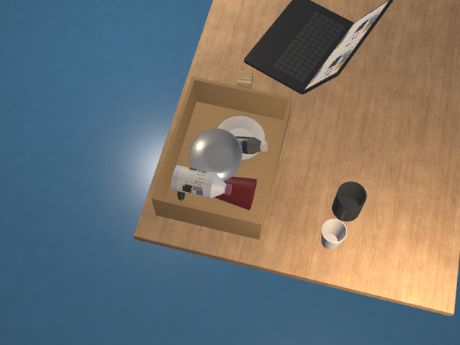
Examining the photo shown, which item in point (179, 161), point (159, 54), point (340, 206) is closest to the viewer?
point (340, 206)

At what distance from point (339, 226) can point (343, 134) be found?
32.5 centimetres

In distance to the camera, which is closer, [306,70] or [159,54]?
[306,70]

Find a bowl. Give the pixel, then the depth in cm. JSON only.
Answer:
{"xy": [216, 153], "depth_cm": 172.4}

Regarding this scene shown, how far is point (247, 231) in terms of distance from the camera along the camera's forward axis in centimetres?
167.0

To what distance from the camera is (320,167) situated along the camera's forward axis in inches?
71.11

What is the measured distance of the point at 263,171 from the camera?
5.897 ft

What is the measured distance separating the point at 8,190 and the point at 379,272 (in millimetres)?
1810

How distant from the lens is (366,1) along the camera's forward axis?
207.3 cm

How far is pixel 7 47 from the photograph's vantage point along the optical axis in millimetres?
3136

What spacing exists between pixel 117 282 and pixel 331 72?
1357 mm

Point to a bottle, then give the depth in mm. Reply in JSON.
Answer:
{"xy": [198, 182], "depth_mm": 1622}

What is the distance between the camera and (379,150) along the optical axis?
182.9 centimetres

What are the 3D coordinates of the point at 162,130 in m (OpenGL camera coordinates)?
(-0.322, 0.199, -2.923)

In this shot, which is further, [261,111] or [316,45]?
[316,45]

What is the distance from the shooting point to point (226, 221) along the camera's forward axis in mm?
1643

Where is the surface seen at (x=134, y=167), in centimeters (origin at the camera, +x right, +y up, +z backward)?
(-43.8, 2.1, -283.8)

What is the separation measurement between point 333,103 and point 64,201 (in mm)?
1411

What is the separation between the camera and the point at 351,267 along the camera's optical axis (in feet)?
5.494
